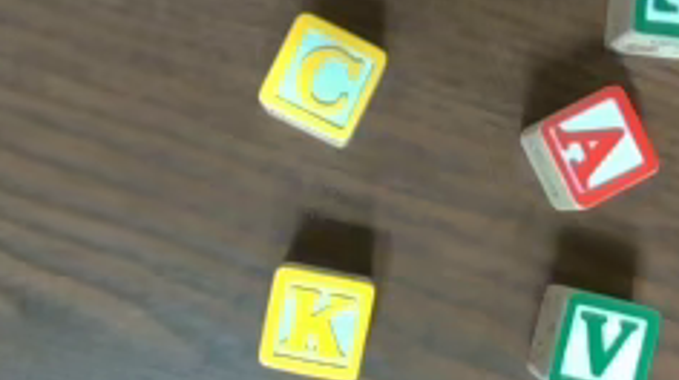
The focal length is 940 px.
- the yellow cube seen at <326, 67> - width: 3 cm
